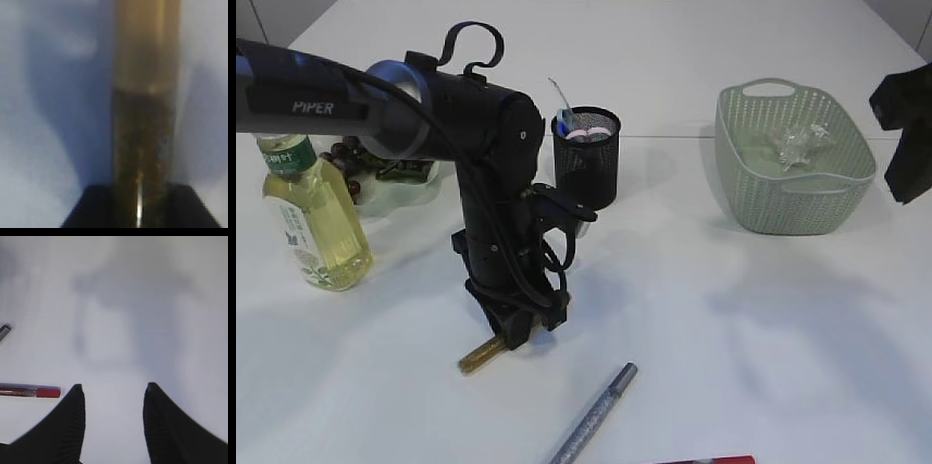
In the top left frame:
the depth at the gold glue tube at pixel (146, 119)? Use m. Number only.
0.099
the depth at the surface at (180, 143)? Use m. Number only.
0.111
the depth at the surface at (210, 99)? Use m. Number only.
0.106
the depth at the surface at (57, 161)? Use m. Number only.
0.112
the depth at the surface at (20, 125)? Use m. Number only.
0.108
